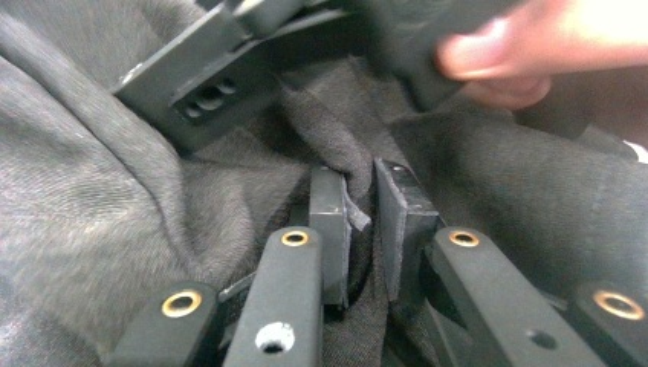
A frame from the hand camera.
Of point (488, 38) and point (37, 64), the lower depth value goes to point (488, 38).
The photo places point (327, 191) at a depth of 10 cm.
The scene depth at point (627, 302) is 6 cm.
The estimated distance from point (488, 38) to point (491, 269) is 6 cm.
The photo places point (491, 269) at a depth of 6 cm.
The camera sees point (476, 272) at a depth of 6 cm.
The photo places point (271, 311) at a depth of 5 cm.
